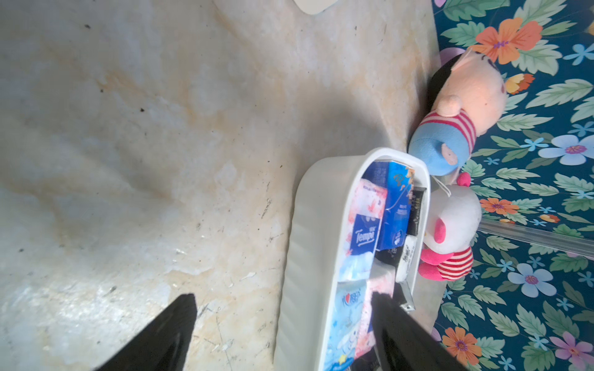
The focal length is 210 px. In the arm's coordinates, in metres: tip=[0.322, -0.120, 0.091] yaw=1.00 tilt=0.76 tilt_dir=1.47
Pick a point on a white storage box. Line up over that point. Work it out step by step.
White storage box: at (329, 182)
Where the gripper would land: (220, 246)
Gap right in the picture ≈ 0.061 m
Gap up in the picture ≈ 0.045 m
Picture right, in the arm's axes = (cos(yaw), sin(yaw)) = (cos(1.00), sin(1.00)) = (0.540, 0.841)
Picture up, in the arm's axes = (-sin(yaw), cos(yaw)) = (-0.841, 0.540)
Move = gap right × picture right + gap up × picture up = 0.061 × (0.540, 0.841) + 0.045 × (-0.841, 0.540) = (-0.005, 0.076) m
Goal = tip + move = (0.322, -0.120) + (-0.005, 0.076) = (0.317, -0.044) m
Distance to move = √((-0.005)² + 0.076²) = 0.076 m
Lined up already (within 0.02 m)? 0.076 ≥ 0.02, so no
